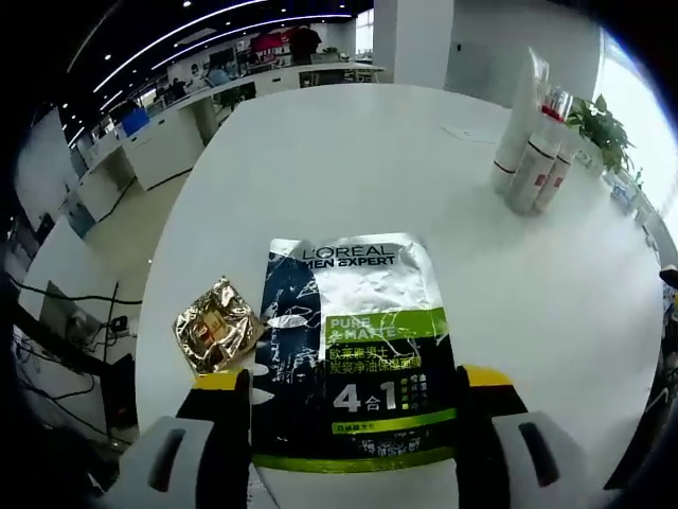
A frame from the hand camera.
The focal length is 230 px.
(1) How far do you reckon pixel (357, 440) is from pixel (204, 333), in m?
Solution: roughly 0.115m
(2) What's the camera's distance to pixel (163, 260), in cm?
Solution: Roughly 16.0cm from the viewpoint.
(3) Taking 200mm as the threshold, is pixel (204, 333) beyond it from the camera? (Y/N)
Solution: N
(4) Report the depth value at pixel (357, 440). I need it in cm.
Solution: 9.2cm.
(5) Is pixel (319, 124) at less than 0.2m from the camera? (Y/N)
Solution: N
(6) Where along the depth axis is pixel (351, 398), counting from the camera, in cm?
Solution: Depth: 10.6cm.
